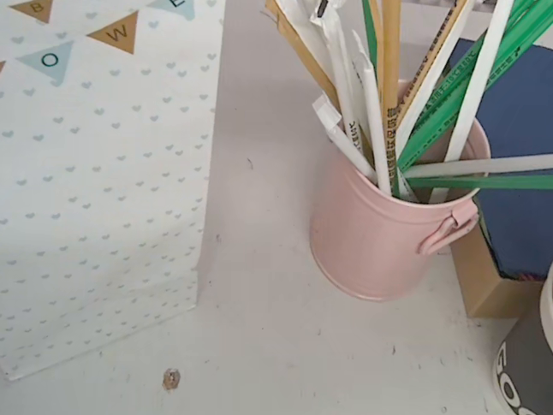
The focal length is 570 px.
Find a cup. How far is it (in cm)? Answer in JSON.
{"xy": [377, 236], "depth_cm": 34.6}
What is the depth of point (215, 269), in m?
0.395
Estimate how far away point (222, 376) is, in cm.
35.4
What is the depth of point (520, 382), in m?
0.349
